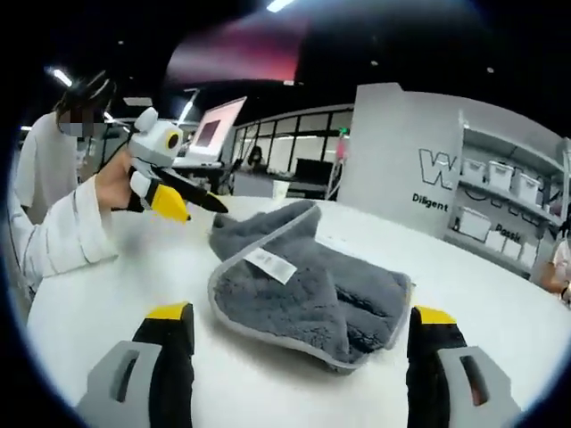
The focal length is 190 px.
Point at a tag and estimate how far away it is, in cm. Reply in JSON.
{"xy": [278, 267], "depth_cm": 20.0}
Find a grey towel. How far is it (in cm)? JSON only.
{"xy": [337, 311], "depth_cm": 15.3}
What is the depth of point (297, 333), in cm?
12.2
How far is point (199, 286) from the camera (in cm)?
19.2
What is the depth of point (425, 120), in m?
1.899
